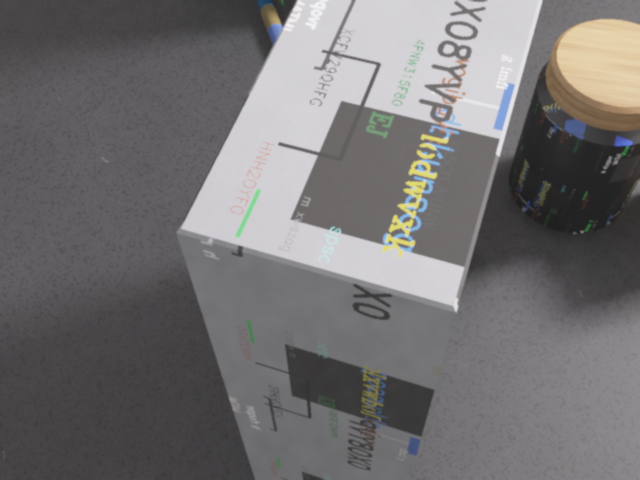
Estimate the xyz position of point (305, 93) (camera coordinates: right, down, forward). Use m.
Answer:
(-0.003, -0.033, 0.177)

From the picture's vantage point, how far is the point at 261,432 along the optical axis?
0.832 ft

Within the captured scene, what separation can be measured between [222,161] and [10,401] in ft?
0.825

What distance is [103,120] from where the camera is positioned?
0.457 meters

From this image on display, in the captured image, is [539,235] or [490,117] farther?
[539,235]

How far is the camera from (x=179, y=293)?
1.295 ft

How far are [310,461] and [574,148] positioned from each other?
18.7 centimetres

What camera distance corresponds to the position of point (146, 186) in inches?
16.97

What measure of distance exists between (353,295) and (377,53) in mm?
61

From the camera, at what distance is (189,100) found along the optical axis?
1.523ft

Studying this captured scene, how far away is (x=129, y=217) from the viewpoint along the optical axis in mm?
420

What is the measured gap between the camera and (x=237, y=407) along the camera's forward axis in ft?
0.788

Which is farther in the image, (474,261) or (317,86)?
(474,261)

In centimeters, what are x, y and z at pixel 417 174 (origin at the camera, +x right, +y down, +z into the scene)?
(2.0, -1.4, 16.4)

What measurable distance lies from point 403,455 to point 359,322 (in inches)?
3.06

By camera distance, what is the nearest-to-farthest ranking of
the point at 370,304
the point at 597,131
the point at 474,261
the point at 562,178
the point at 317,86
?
the point at 370,304, the point at 317,86, the point at 597,131, the point at 562,178, the point at 474,261

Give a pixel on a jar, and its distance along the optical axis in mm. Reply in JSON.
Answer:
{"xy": [582, 130], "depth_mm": 345}

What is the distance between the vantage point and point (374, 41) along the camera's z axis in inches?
7.29
